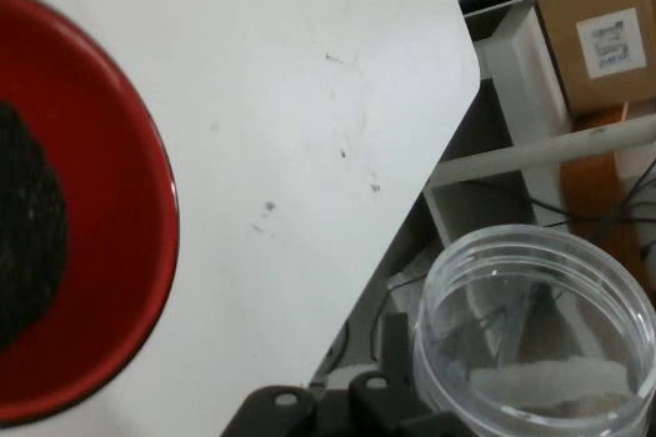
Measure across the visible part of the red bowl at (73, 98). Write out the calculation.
Real size ≈ 13.4 cm
Edges: (89, 39), (89, 395)
Size in the image = 395 − 39 = 356 px
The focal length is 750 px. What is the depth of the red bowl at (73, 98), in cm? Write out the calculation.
Depth = focal length × real size ÷ size in the image = 750 × 13.4 ÷ 356 = 28.2 cm
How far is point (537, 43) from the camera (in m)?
1.28
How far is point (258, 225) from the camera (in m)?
0.46
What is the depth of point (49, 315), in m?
0.31
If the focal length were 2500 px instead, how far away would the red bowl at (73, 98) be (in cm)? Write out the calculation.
Depth = focal length × real size ÷ size in the image = 2500 × 13.4 ÷ 356 = 94.1 cm
